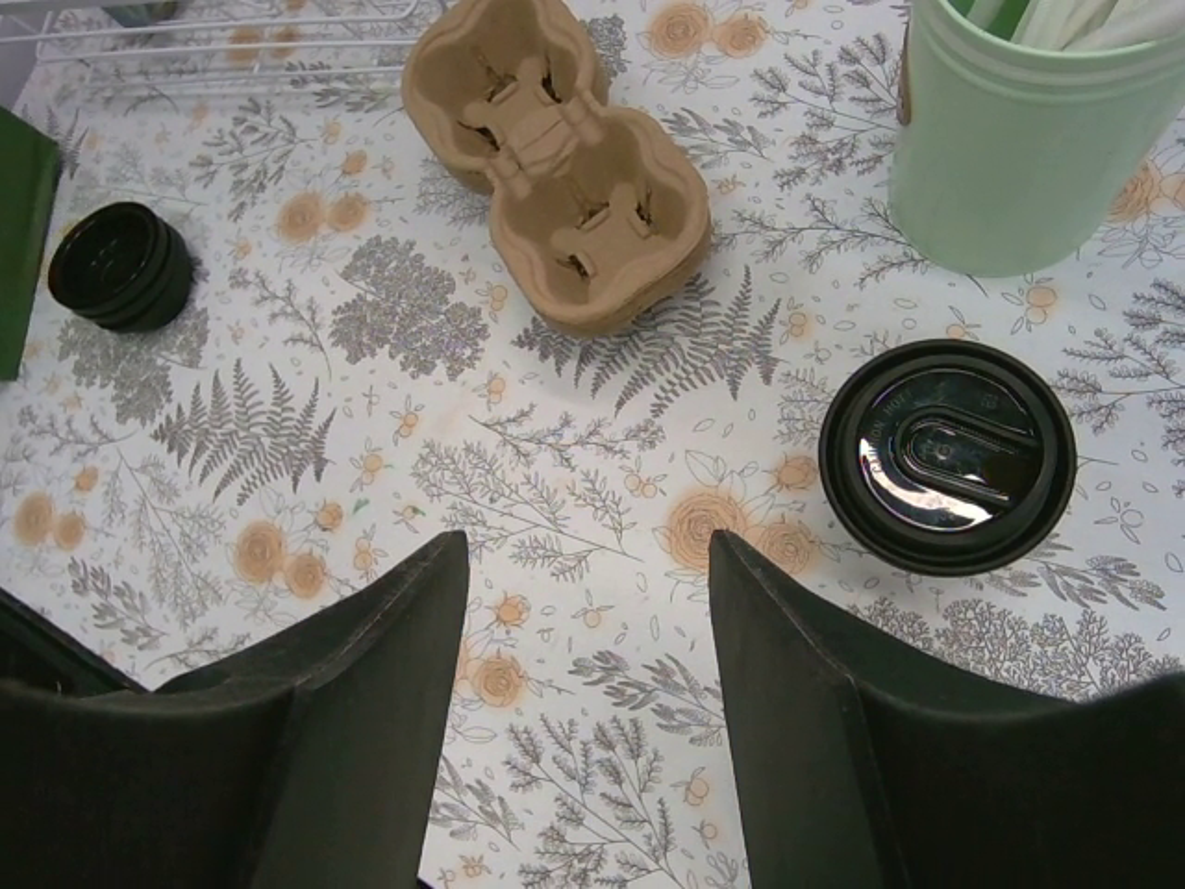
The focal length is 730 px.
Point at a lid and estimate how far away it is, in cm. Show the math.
Position in the image: (948, 462)
Endpoints: (948, 341), (948, 575)
Span in the image = 575 − 341 = 234 px
Physical span ≈ 8.7 cm
Distance from the camera = focal length × physical span / span in the image = 730 × 8.7 / 234 = 27.1 cm
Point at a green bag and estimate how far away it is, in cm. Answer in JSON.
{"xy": [30, 165], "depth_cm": 57.0}
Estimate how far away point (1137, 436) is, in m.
0.33
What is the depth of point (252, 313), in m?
0.51
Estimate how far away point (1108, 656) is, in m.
0.32
